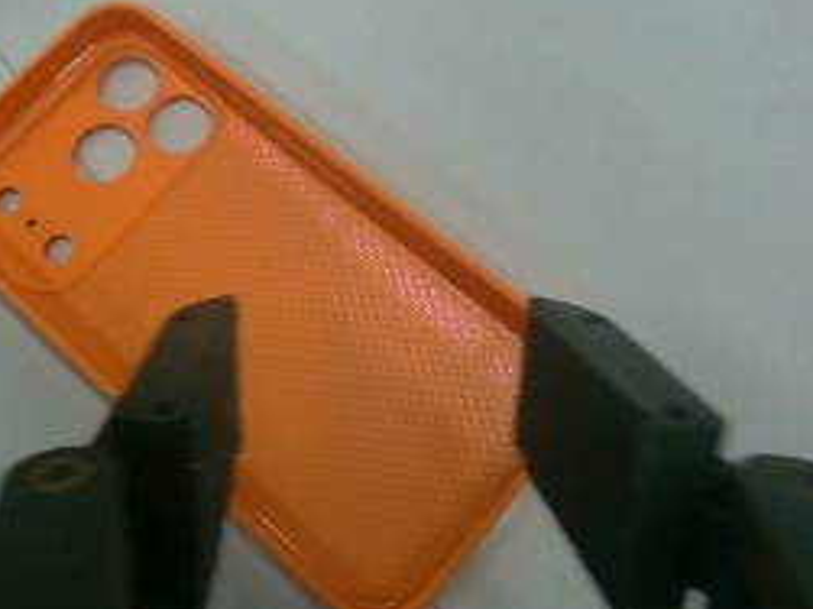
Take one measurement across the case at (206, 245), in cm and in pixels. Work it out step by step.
True span ≈ 15.6 cm
Edges: (25, 73), (497, 521)
Span in pixels = √((497 − 25)² + (521 − 73)²) = 651 px
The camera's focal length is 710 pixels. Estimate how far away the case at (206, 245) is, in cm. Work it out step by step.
Depth = focal length × true span ÷ span in pixels = 710 × 15.6 ÷ 651 = 17.0 cm
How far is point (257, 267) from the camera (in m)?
0.167
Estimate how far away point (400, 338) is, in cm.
15.9
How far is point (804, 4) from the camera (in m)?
0.172
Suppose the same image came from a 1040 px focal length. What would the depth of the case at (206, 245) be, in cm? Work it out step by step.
Depth = focal length × true span ÷ span in pixels = 1040 × 15.6 ÷ 651 = 24.9 cm
